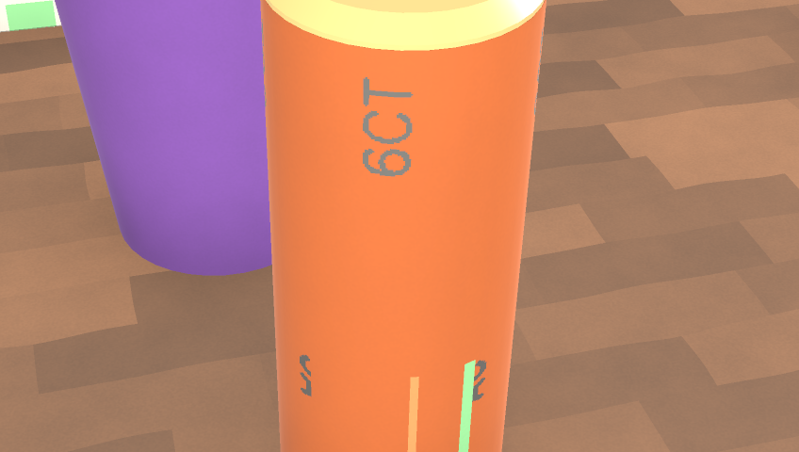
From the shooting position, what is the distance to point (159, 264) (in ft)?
1.246

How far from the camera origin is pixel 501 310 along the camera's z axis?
0.895 ft

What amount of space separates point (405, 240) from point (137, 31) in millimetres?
111

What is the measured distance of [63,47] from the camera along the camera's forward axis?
481 millimetres

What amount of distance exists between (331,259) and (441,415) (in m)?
0.046

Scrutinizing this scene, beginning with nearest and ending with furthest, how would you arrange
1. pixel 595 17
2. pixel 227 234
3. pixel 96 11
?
pixel 96 11, pixel 227 234, pixel 595 17

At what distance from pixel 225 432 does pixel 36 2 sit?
0.737ft

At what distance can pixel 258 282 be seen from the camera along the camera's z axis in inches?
14.79

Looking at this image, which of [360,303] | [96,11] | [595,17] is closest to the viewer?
[360,303]

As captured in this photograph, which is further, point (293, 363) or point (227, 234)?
point (227, 234)

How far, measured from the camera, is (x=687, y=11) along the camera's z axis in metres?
0.515

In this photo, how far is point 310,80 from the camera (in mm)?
233

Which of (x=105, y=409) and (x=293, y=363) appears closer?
(x=293, y=363)

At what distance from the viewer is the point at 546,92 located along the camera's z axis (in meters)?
0.463

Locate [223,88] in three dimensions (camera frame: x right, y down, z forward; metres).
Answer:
(-0.044, -0.035, 0.333)

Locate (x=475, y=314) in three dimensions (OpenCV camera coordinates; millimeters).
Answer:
(15, 18, 265)

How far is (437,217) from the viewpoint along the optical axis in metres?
0.245

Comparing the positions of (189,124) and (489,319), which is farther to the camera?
(189,124)

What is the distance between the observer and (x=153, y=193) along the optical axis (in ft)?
1.180

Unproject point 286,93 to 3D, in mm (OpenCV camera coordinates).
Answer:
(-20, -24, 240)

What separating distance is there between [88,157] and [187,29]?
11.9 cm

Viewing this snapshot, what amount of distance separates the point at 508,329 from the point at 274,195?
0.059 meters

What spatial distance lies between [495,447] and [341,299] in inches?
2.55
